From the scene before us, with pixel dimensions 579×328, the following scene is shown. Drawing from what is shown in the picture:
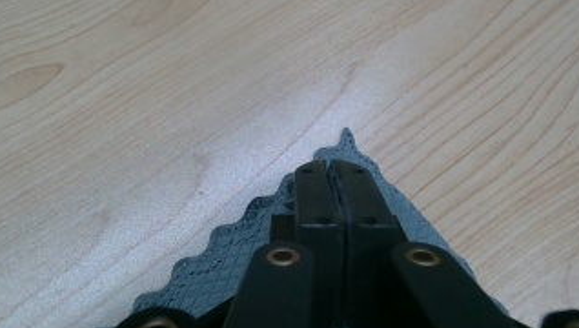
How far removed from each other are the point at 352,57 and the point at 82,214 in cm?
10.5

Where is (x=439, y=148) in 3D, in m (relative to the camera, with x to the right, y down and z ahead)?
(0.051, -0.005, 0.133)

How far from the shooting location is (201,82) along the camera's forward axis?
0.449 ft

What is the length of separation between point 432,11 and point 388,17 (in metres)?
0.019

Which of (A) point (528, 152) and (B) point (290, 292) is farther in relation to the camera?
(A) point (528, 152)

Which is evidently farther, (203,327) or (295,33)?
(295,33)

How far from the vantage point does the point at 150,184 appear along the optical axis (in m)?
0.120

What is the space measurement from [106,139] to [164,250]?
0.137ft

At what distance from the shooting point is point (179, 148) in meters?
0.126

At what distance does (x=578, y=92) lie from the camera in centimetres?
14.9

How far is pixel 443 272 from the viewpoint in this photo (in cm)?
6.7

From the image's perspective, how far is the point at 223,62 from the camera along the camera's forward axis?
0.462ft

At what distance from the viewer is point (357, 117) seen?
0.136 metres

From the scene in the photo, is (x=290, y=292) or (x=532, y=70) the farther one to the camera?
(x=532, y=70)

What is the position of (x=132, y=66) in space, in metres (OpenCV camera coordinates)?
(-0.055, -0.034, 0.137)

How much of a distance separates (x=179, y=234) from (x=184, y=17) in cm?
8.3

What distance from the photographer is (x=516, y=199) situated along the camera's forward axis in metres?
0.128
